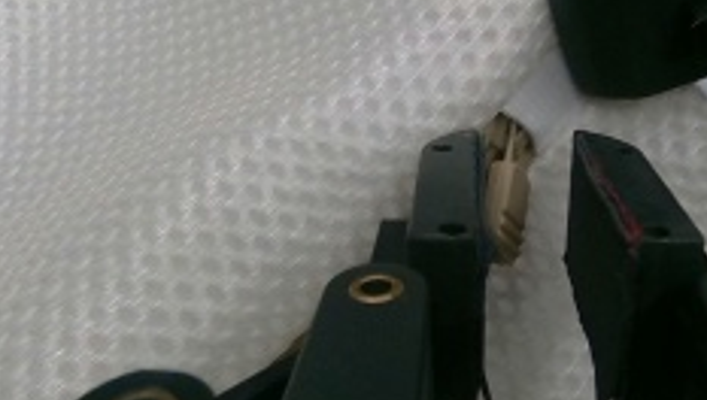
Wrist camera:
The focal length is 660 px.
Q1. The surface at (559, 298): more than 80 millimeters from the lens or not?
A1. Yes.

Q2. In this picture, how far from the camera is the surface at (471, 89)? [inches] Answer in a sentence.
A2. In this image, the depth of the surface at (471, 89) is roughly 4.6 inches.

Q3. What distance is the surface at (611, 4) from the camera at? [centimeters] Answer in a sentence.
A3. In camera coordinates, the surface at (611, 4) has a depth of 9.5 centimeters.

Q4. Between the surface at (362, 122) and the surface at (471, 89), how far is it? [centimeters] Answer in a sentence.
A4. The distance from the surface at (471, 89) to the surface at (362, 122) is 2.1 centimeters.

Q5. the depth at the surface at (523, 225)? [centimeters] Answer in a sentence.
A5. In this image, the depth of the surface at (523, 225) is roughly 11.2 centimeters.

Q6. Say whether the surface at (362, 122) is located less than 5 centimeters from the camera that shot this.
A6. No.

